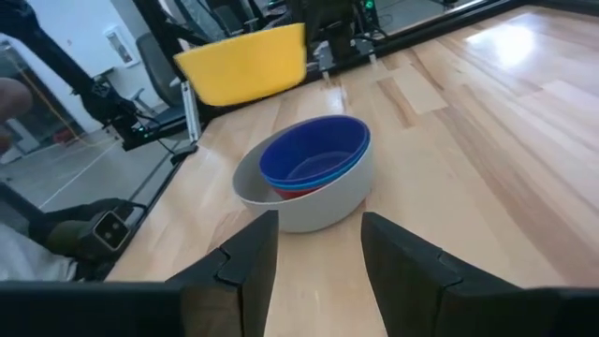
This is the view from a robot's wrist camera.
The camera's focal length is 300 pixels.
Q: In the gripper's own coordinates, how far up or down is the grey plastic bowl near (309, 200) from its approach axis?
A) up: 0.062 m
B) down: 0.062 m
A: B) down: 0.062 m
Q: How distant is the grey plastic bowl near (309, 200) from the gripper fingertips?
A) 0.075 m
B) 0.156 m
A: B) 0.156 m
